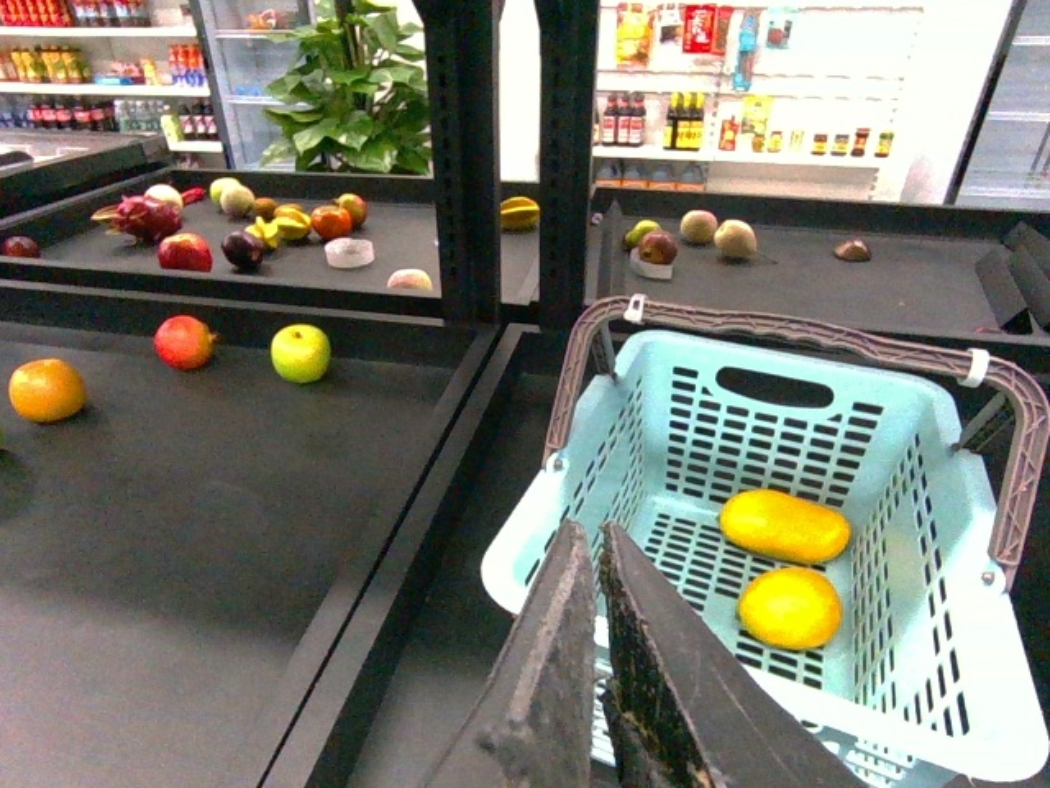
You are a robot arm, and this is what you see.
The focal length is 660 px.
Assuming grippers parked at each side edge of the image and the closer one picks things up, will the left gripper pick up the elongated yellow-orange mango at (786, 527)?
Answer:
no
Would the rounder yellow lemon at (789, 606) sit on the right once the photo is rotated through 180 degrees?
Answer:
no
